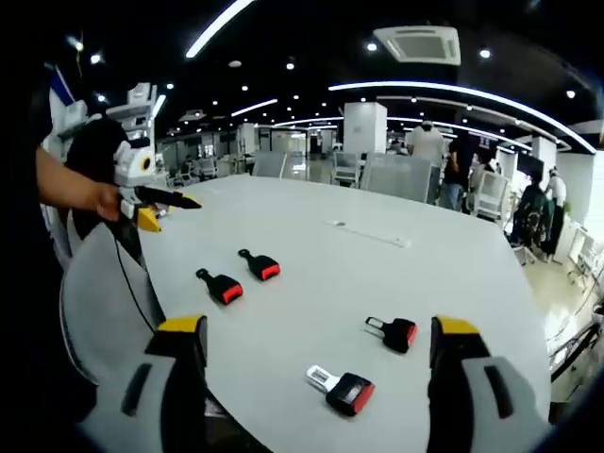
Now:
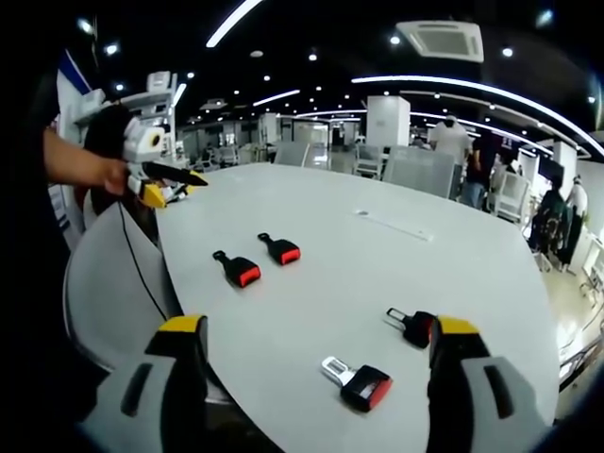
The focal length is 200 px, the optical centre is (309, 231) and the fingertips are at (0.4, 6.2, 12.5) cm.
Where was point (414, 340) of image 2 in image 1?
[394, 346]
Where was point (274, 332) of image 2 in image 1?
[258, 346]
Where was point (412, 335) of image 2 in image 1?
[392, 342]
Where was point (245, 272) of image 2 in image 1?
[228, 289]
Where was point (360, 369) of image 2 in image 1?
[342, 376]
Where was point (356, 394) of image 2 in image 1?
[340, 400]
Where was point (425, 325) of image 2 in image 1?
[404, 331]
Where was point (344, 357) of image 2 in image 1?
[327, 365]
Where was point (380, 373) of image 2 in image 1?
[362, 379]
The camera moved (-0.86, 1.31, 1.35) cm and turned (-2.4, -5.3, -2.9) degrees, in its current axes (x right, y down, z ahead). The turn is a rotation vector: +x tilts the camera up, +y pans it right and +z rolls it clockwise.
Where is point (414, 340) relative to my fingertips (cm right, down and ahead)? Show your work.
Match in image 1: (394, 346)
Lens distortion: too large to triangulate
Depth by eye ≈ 22.3 cm
Right of the camera ≈ 14.8 cm
Down from the camera ≈ 15.3 cm
Offset = (right, down, depth) − fingertips = (14.8, 15.3, 22.3) − (0.4, 6.2, 12.5) = (14.4, 9.1, 9.8) cm
Would the fingertips close on that exact spot? no
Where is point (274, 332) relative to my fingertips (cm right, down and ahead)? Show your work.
Match in image 1: (258, 346)
Lens distortion: too large to triangulate
Depth by eye ≈ 25.9 cm
Right of the camera ≈ -5.1 cm
Down from the camera ≈ 14.5 cm
Offset = (right, down, depth) − fingertips = (-5.1, 14.5, 25.9) − (0.4, 6.2, 12.5) = (-5.5, 8.3, 13.4) cm
Would the fingertips close on that exact spot? no
